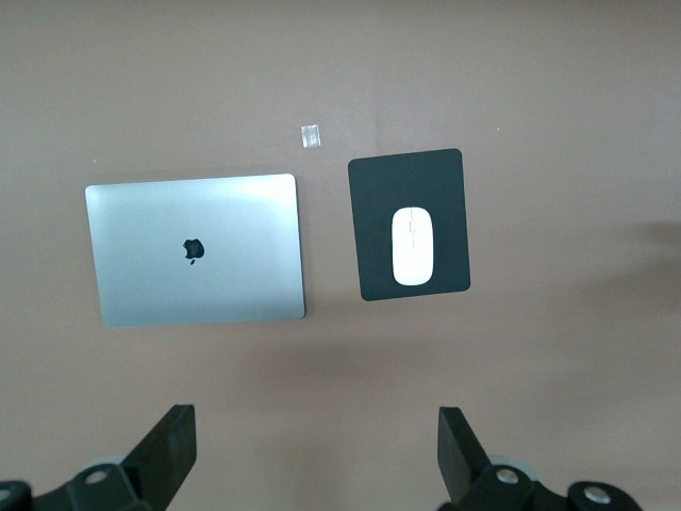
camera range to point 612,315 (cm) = 61.3
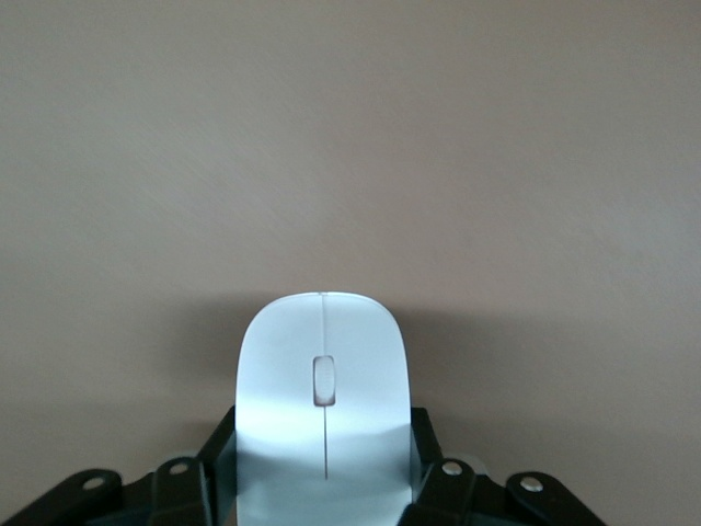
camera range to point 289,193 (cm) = 17.4
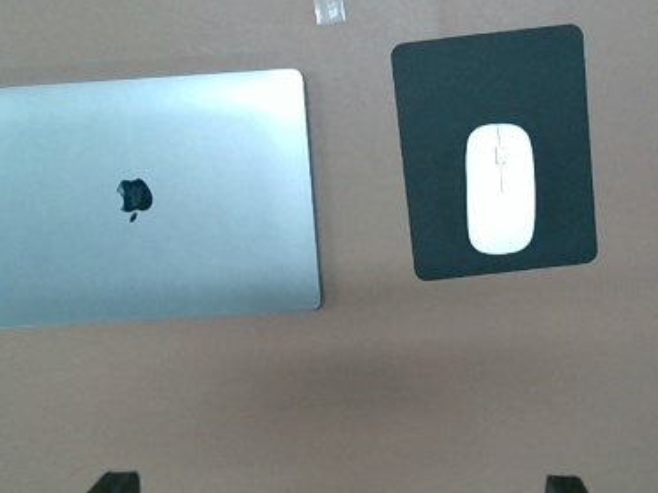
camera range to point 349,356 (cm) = 62.6
